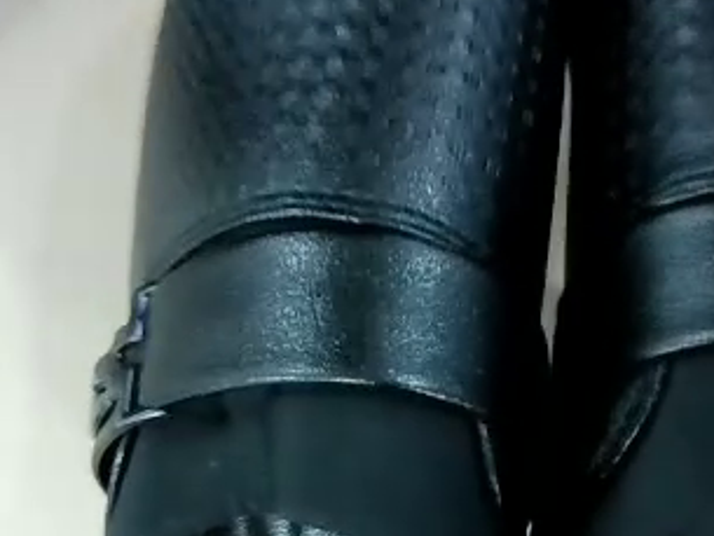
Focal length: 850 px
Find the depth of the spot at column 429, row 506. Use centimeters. 10.3 centimeters
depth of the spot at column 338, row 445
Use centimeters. 10.3 centimeters
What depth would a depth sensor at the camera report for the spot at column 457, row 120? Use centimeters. 12.8 centimeters
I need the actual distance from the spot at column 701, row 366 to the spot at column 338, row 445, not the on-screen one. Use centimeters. 4.7 centimeters
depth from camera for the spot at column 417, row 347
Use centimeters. 11.0 centimeters
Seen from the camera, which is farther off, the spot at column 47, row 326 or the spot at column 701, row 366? the spot at column 47, row 326
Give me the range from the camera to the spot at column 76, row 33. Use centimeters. 27.2 centimeters
